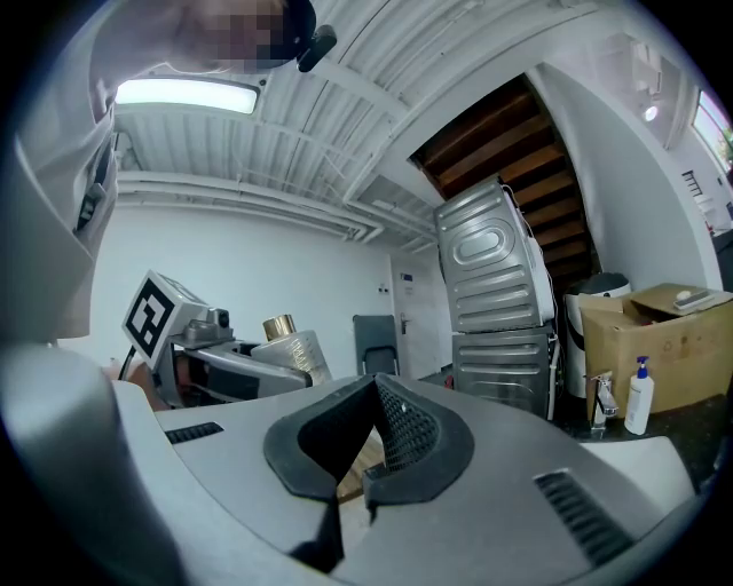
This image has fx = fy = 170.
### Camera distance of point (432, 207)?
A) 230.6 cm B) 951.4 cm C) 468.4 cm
A

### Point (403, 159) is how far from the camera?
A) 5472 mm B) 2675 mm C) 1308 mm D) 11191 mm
C

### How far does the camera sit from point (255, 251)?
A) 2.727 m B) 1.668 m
B

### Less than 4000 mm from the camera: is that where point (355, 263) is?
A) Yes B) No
A

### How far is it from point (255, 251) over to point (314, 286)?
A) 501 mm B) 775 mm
B

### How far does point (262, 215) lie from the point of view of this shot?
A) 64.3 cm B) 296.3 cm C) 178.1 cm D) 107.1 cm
C

